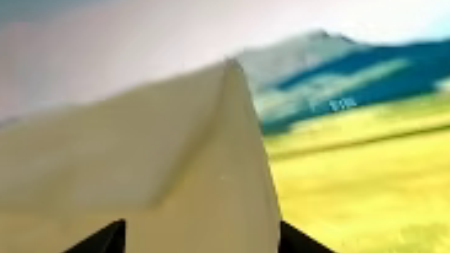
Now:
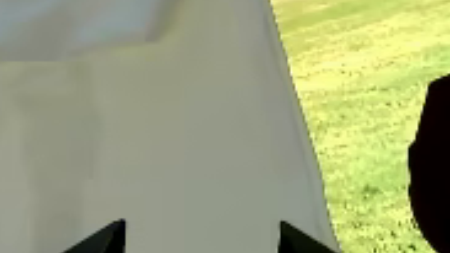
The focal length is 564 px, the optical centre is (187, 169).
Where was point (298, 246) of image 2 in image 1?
on the gripper
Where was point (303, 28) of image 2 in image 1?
[302, 188]
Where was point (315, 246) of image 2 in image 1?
on the gripper
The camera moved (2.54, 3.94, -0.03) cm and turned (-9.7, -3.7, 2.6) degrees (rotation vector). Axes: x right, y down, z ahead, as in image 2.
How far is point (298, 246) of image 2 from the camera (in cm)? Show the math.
In image 1: it moves with the camera, so can't triangulate
Depth ≈ 14.5 cm
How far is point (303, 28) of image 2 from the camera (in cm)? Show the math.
In image 1: (302, 188)
Lens distortion: small
With the camera's turn undone = (302, 188) rotated by (9.7, 3.7, -2.6) degrees = (340, 85)
Parallax in y = 85 - 28 = 57 px
Pixels from centre = 85 - 169 = -84 px
Depth = (focal length · move down - pixels from centre · move ahead) / parallax = (564 · 3.94 - (-84) · (-0.03)) / 57 = (2222.16 - 2.52) / 57 = 2219.64 / 57 = 38.9 cm
